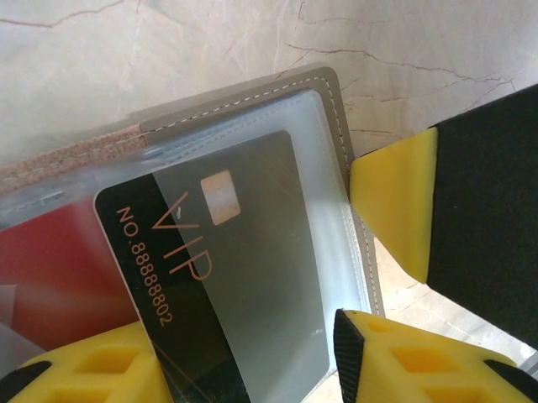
For the red card at (50,260) to get to the grey card holder at (332,109), it must be dragged across the image to the right.
To reach the grey card holder at (332,109), the black credit card at (251,277) would have to move horizontally in the image, toward the right.
Vertical direction of the grey card holder at (332,109) from the red card at (50,260) in the frame: up
